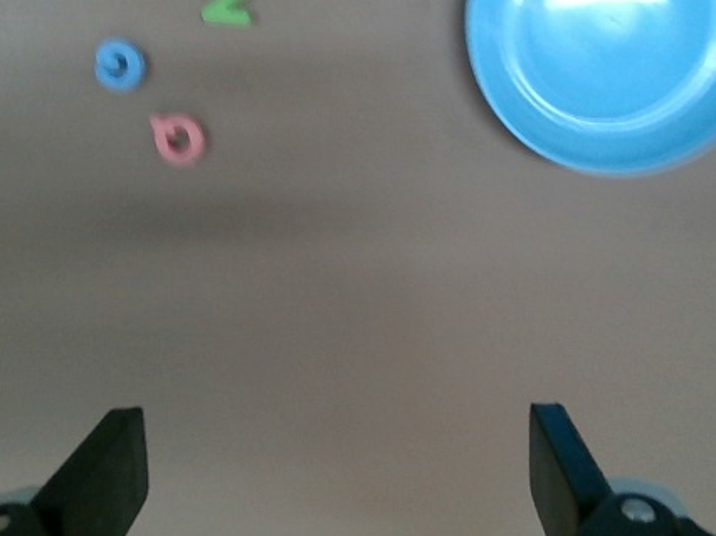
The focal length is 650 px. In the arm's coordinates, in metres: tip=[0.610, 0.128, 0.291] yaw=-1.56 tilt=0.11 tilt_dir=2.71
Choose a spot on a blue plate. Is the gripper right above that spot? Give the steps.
Blue plate: pixel (629, 4)
Spot straight below the gripper: (380, 171)
Offset right in the image ≈ 0.164 m
Offset up in the image ≈ 0.111 m
Image right, in the arm's axes = (cos(yaw), sin(yaw)) = (cos(-1.56), sin(-1.56)) = (0.011, -1.000)
Image up, in the arm's axes = (-sin(yaw), cos(yaw)) = (1.000, 0.011)
Move = offset right × image right + offset up × image up = 0.164 × (0.011, -1.000) + 0.111 × (1.000, 0.011) = (0.113, -0.163) m
Goal = tip + move = (0.610, 0.128) + (0.113, -0.163) = (0.723, -0.035) m
Distance to move = √(0.113² + (-0.163)²) = 0.198 m
Lined up (within 0.02 m)? 0.198 ≥ 0.02, so no
